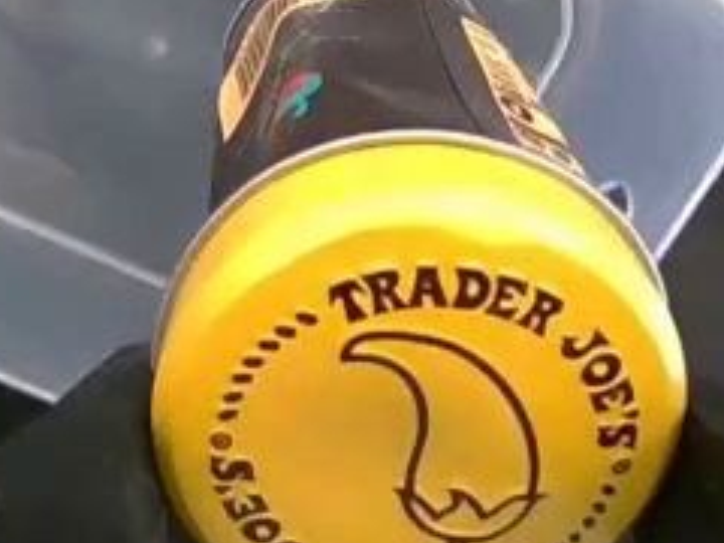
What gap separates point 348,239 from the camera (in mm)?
79

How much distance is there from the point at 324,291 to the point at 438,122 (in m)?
0.02

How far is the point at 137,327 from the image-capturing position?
0.803ft

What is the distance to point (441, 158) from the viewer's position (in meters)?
0.08

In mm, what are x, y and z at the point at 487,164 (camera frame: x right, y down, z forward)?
(11, -9, 84)

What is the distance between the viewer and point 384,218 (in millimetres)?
79

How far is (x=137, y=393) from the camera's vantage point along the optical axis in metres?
0.09

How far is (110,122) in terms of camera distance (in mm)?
243

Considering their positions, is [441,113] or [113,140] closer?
[441,113]

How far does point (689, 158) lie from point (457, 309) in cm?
9.8

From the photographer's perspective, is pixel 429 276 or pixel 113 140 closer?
pixel 429 276

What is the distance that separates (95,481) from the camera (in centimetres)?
7.7

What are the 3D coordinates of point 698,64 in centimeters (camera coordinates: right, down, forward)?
(5.5, -3.4, 16.2)

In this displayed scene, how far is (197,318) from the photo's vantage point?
0.08 m

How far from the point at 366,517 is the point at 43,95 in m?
0.18

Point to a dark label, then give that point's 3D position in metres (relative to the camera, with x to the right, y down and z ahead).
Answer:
[393,327], at (0.002, 0.005, 0.083)

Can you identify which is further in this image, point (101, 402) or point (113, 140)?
point (113, 140)
